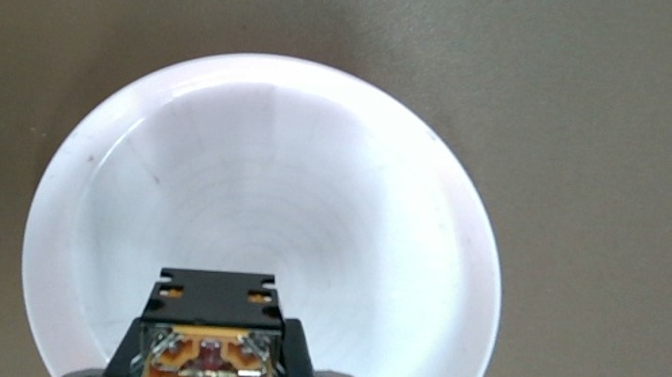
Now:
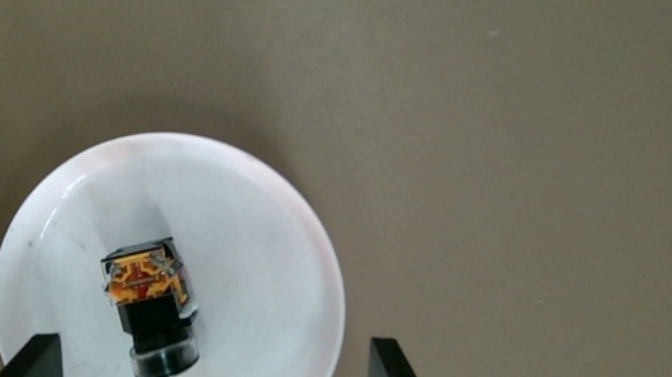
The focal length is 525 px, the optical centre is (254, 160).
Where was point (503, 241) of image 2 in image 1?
out of view
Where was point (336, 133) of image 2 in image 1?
[540, 131]
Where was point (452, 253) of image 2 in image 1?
[632, 330]
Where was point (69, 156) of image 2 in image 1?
[170, 58]
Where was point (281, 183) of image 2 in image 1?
[454, 181]
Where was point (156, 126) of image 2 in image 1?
[298, 51]
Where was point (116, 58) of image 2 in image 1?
out of view
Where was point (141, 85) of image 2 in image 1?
out of view
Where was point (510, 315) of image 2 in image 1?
out of view
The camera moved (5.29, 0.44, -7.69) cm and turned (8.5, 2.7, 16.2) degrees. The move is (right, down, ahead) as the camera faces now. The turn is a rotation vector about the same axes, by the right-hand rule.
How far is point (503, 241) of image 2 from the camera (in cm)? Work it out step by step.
Same point in image 1: out of view, so can't triangulate
Estimated depth ≈ 28.3 cm
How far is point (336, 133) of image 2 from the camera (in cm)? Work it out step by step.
Same point in image 1: (540, 131)
Lens distortion: small
Corrected for the turn = (540, 131) rotated by (-8.5, -2.7, -16.2) degrees = (499, 135)
Parallax in x = 499 − 336 = 163 px
Pixels from centre = 499 − 254 = 245 px
Depth = (focal length × move right − pixels from centre × move ahead) ÷ parallax = (525 × 5.29 − 245 × (-7.69)) ÷ 163 = (2777.25 − (-1884.05)) ÷ 163 = 4661.3 ÷ 163 = 28.6 cm
